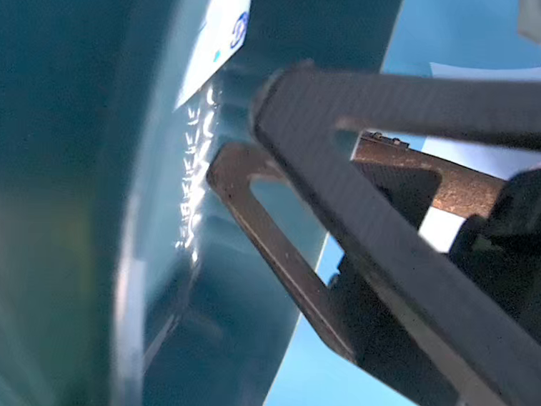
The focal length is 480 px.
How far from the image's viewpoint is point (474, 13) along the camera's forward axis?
71.3 centimetres

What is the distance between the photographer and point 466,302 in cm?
9.7

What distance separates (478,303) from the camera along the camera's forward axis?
0.320 feet

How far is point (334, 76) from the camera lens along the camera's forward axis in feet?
0.347

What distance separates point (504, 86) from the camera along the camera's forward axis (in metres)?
0.108

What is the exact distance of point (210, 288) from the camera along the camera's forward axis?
10.86 inches

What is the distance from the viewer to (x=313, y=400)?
895mm

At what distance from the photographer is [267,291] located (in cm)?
27.2

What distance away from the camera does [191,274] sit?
0.882 ft
